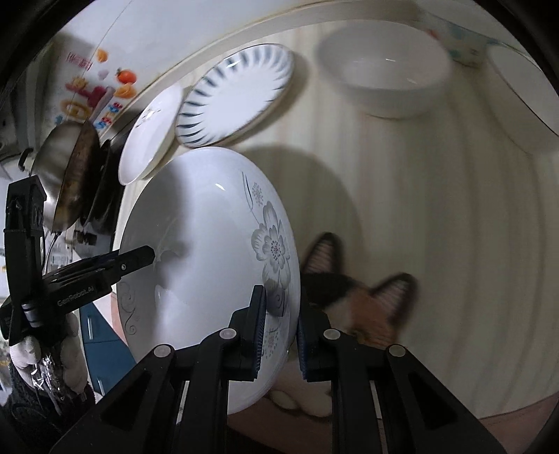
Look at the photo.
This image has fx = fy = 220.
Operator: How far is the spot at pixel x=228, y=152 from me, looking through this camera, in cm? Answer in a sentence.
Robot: The spot at pixel x=228, y=152 is at a depth of 13.6 cm.
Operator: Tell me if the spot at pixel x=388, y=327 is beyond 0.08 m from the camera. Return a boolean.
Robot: True
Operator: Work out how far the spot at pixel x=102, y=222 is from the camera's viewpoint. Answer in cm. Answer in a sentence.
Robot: The camera is separated from the spot at pixel x=102, y=222 by 41.2 cm.
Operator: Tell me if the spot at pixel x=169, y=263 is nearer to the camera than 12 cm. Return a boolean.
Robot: False
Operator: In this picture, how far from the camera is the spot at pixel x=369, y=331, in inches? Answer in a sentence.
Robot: The spot at pixel x=369, y=331 lies at roughly 5.7 in from the camera.
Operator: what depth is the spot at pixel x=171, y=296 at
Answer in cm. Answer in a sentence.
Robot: Along the camera's viewing axis, the spot at pixel x=171, y=296 is 17.6 cm out.
